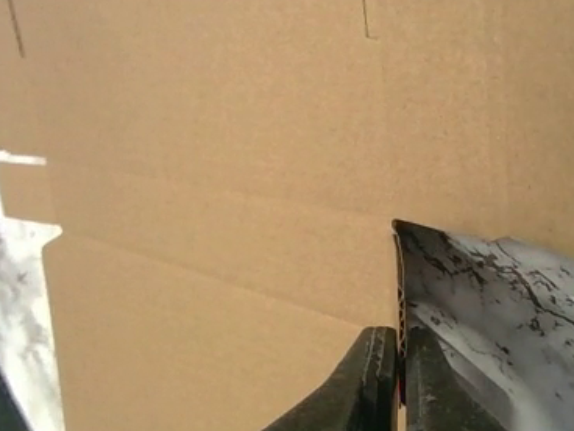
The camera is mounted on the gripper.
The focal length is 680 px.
Along the viewing direction, how far away is the spot at <312, 164>?
7.0 inches
Give me the range from the camera to the spot at <228, 324>.
8.8 inches
What distance is the spot at <417, 264> from the camera at?
6.8 inches
Camera-wise, the spot at <24, 46> or the spot at <565, 138>, which is closer?
the spot at <565, 138>
Say the depth of the spot at <498, 400>.
6.0 inches
What depth would a depth sensor at the camera report for the spot at <170, 155>?
9.0 inches
The spot at <498, 400> to the spot at <312, 164>, how far?
3.0 inches
distance from the spot at <417, 264> to the spot at <565, 138>?
2.6 inches
